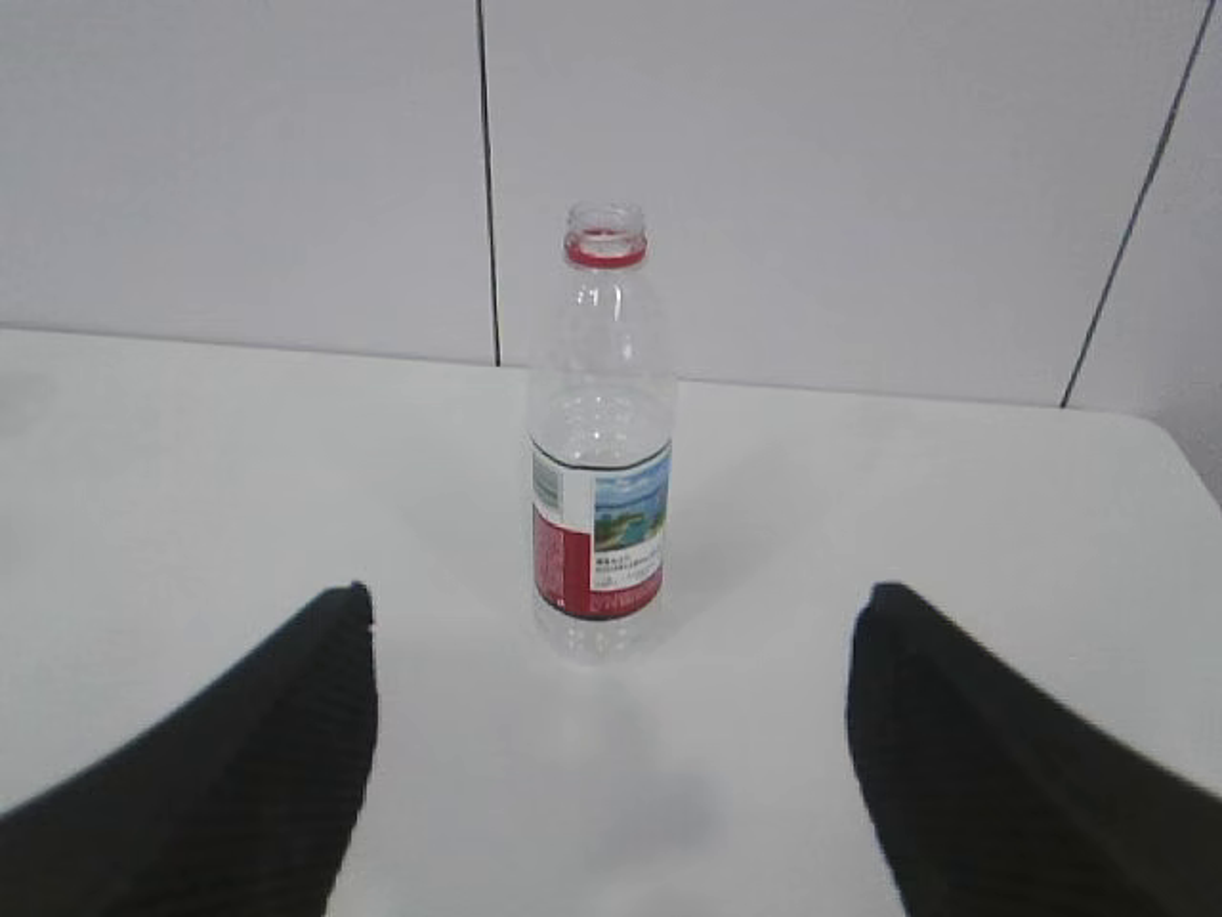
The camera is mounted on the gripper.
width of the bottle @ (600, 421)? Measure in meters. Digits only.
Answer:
0.059
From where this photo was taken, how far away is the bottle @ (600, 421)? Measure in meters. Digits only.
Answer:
0.378
